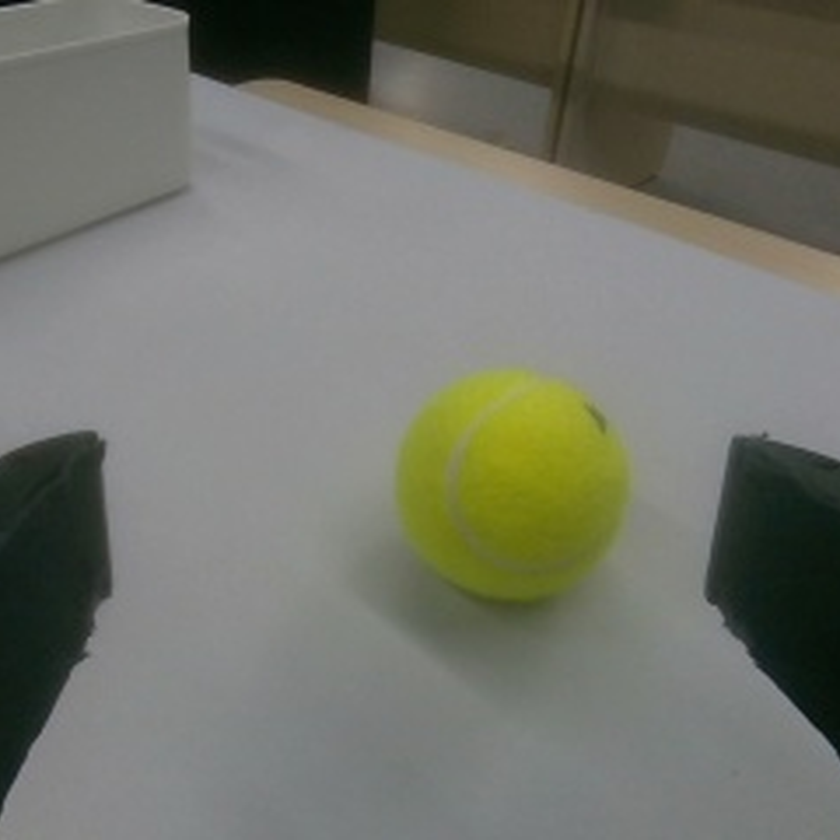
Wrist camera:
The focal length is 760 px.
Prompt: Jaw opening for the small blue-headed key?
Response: This photo doesn't show any small blue-headed key.

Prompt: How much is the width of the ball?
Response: about 6.3 cm

